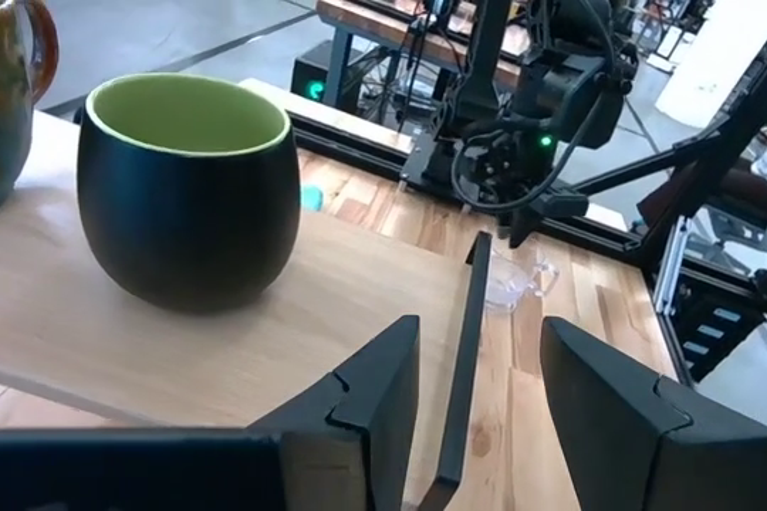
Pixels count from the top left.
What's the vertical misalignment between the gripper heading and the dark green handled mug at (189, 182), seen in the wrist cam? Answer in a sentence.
Seen from the wrist camera, the dark green handled mug at (189, 182) sits off the gripper axis vertically, at 2.0 cm up.
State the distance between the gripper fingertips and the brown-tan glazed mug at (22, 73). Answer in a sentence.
The brown-tan glazed mug at (22, 73) lies roughly 29.2 cm from the fingertips.
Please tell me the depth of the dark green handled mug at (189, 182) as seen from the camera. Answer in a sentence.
From where the picture was taken, the dark green handled mug at (189, 182) is about 19.6 cm away.
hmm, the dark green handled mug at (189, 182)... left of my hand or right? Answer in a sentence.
In the photo, the dark green handled mug at (189, 182) is found to the left of the gripper.
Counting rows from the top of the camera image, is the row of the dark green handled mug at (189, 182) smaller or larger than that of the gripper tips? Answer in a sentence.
The row number is smaller for the dark green handled mug at (189, 182).
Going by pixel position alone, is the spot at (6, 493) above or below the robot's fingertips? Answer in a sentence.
In the photo, the spot at (6, 493) is below the robot's fingertips.
